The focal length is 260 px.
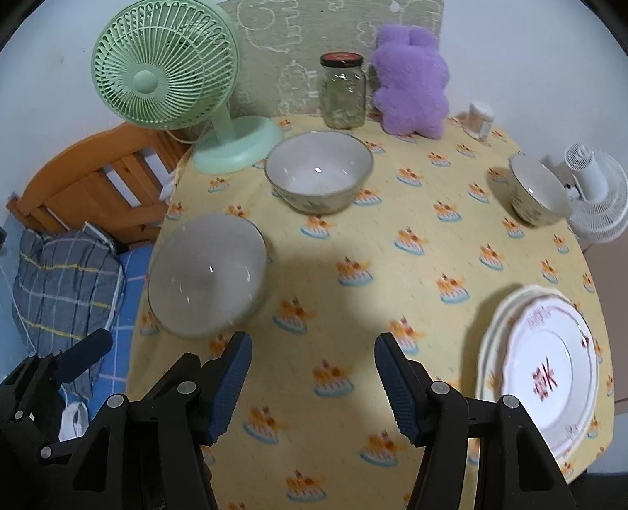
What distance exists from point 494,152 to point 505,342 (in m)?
0.404

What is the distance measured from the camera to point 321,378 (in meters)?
0.224

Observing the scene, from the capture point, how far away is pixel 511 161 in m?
0.271

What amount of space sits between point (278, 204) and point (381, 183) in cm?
14.9

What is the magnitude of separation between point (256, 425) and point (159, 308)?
14.6 centimetres

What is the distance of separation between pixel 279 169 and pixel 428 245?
0.670ft

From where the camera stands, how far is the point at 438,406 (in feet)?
0.207

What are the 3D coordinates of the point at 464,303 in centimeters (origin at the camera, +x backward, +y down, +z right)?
(-24.7, 5.2, 16.9)

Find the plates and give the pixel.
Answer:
[541,361]

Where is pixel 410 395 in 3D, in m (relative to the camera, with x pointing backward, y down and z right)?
(-0.070, 0.045, 0.032)

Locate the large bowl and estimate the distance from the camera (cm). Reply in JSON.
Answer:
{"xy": [206, 279], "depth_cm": 25.6}

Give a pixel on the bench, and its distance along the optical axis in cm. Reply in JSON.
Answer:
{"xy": [314, 279], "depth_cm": 28.0}

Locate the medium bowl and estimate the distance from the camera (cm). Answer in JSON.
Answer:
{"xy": [318, 171], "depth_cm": 32.8}

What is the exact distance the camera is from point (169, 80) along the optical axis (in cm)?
20.8

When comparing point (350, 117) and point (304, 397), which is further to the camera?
point (350, 117)

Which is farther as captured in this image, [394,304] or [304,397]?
[394,304]

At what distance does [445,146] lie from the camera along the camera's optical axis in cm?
39.4

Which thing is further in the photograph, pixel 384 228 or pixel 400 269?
pixel 384 228

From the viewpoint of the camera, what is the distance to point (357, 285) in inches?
10.68

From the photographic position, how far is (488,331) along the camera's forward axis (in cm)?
19.6

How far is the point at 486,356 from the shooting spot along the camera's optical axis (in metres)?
0.180
